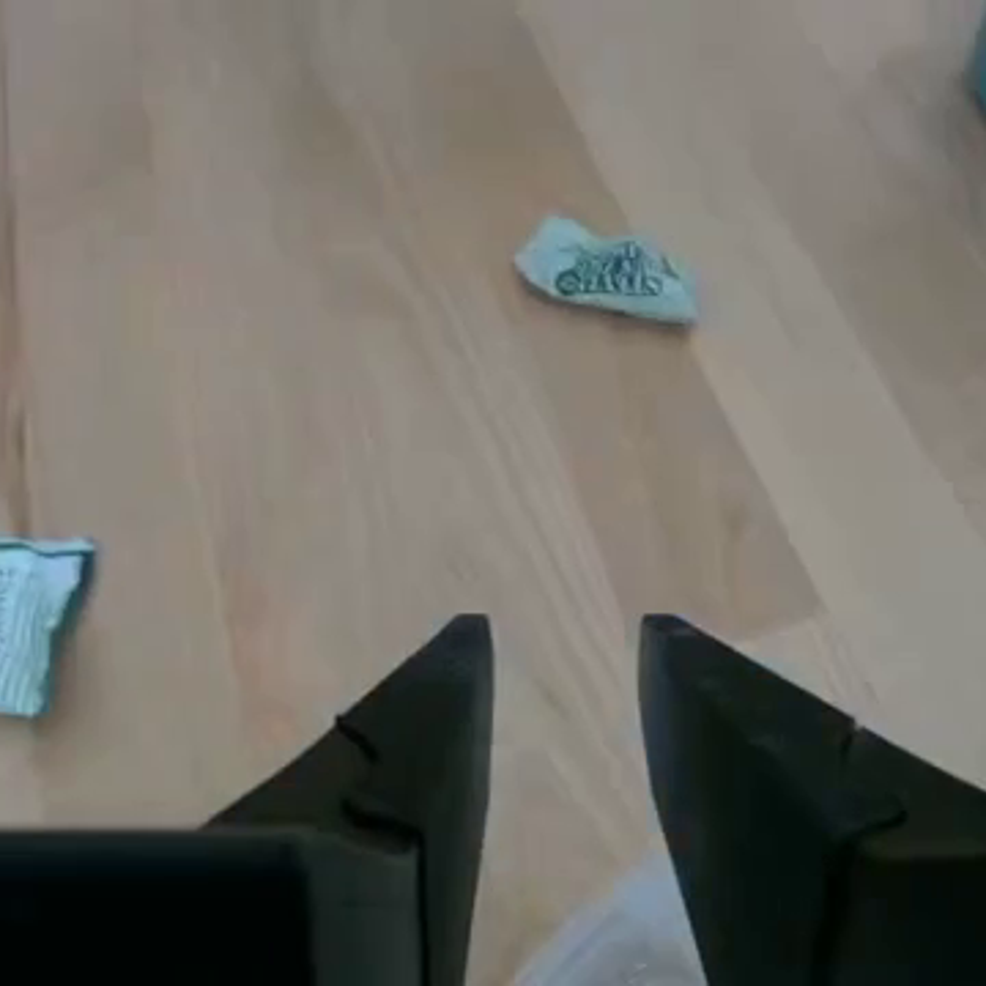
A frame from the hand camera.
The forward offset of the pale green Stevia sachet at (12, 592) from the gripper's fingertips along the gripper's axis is 10 centimeters.
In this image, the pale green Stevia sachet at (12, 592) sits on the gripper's left.
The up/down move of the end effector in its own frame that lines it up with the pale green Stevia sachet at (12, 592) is 4 centimeters down.
